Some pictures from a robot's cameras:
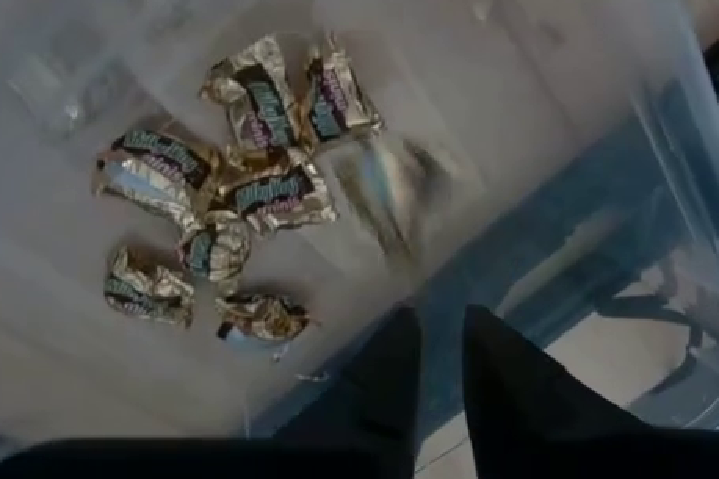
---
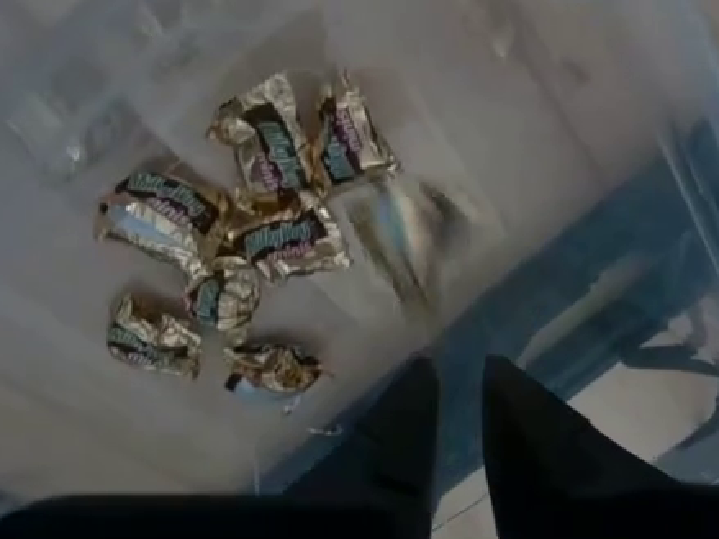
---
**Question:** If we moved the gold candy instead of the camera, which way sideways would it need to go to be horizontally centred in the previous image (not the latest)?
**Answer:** Right

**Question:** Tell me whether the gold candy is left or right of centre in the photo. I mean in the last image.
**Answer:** Left

